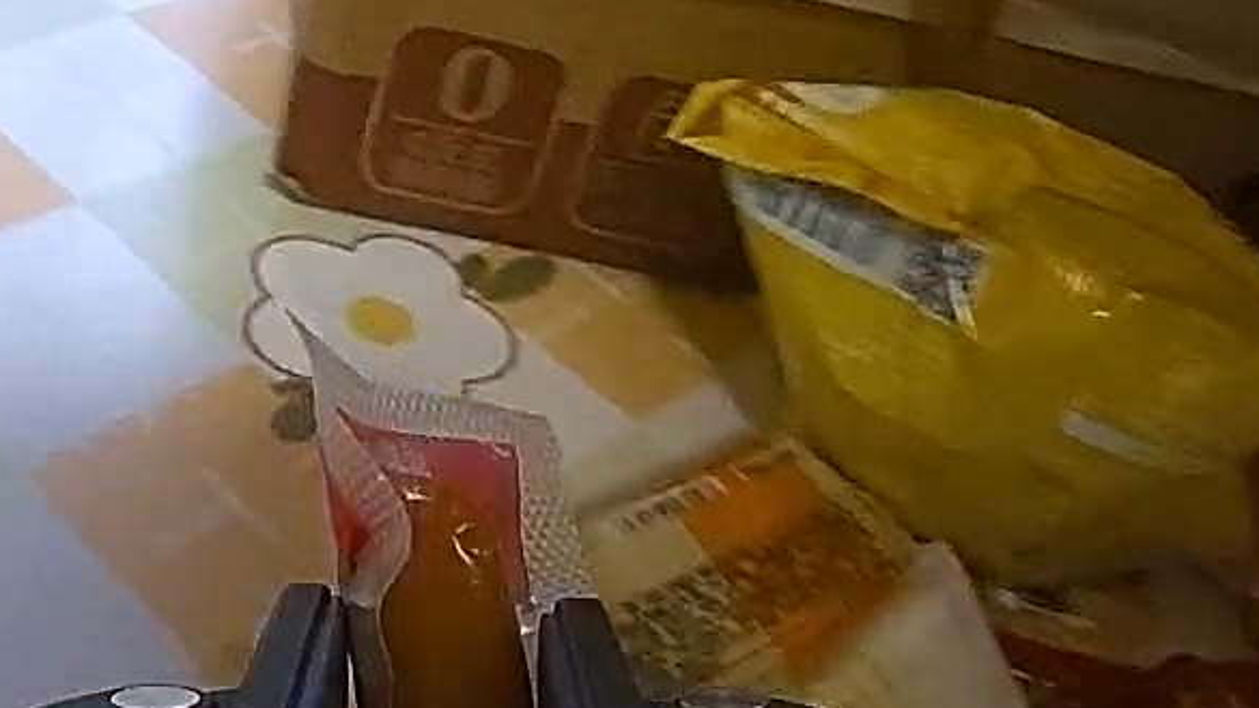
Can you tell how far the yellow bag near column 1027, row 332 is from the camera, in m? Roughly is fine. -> 0.24 m
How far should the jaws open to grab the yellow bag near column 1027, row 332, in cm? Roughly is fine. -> 7 cm
